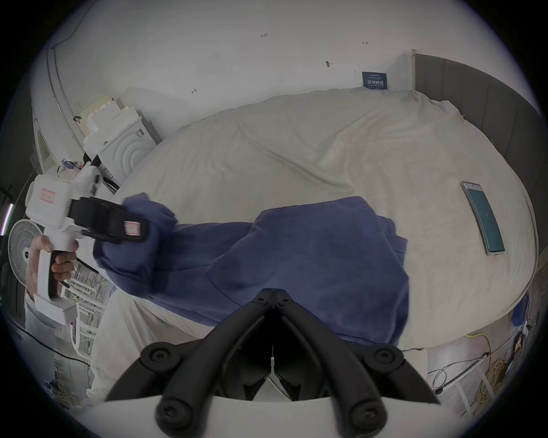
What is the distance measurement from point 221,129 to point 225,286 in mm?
696

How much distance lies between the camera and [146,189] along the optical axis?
51.4 cm

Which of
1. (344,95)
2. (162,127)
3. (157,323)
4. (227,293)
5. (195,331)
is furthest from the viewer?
(162,127)

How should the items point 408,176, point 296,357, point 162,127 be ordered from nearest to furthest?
point 296,357 → point 408,176 → point 162,127

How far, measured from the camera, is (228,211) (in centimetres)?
29.7

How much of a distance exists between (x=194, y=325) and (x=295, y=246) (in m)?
0.19

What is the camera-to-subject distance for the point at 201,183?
0.39m

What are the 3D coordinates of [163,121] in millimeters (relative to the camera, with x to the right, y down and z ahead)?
(-1052, -928, 1120)

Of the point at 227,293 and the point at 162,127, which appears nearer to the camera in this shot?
the point at 227,293

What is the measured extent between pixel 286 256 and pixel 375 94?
0.92 meters

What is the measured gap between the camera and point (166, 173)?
53.0 cm

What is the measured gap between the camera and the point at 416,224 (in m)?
0.18

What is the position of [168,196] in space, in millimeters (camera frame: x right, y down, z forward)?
(-311, -68, 410)

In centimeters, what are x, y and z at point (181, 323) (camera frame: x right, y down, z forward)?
(-15.2, 17.2, 20.3)

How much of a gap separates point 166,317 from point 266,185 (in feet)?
1.05

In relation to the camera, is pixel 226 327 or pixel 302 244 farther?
pixel 302 244

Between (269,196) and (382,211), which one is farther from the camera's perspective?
(269,196)

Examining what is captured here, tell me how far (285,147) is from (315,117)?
0.669 ft

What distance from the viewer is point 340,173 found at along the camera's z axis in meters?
0.26

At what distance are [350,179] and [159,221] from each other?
31.0cm

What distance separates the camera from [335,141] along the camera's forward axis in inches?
11.92

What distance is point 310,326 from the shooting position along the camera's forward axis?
0.203ft

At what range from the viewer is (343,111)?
0.45m
